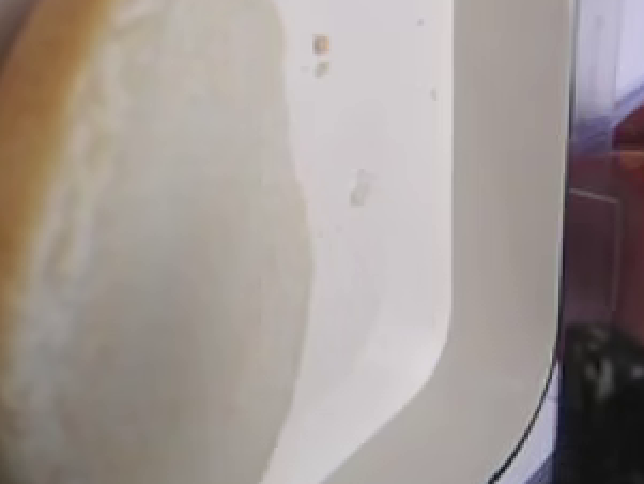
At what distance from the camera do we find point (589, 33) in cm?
22.6

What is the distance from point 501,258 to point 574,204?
0.021 m

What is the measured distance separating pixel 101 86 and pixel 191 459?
5.7 cm

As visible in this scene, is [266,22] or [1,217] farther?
[266,22]

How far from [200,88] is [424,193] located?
11.5 cm

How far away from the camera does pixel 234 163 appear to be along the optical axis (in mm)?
143

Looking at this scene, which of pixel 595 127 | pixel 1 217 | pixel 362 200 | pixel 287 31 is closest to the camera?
pixel 1 217

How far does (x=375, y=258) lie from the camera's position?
0.754 feet

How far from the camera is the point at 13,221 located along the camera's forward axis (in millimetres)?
111

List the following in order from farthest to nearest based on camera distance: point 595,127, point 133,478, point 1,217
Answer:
point 595,127
point 133,478
point 1,217

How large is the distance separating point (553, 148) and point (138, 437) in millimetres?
134

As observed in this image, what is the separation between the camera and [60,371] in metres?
0.116

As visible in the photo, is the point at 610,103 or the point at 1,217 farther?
the point at 610,103

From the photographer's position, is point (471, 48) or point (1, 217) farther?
point (471, 48)

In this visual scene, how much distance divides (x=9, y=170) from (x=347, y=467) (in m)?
0.146

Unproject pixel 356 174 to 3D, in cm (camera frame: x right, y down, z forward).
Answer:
(0.7, -1.4, 21.5)

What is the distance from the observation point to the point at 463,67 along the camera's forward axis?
235mm

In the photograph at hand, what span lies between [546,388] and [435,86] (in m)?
0.080

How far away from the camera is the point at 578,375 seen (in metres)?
0.115

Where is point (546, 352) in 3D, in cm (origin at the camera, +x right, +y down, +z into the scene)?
(5.4, 2.6, 25.8)

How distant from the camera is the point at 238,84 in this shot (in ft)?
0.463

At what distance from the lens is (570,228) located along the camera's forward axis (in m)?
0.251

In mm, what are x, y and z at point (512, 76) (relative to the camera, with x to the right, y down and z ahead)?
(42, -36, 230)
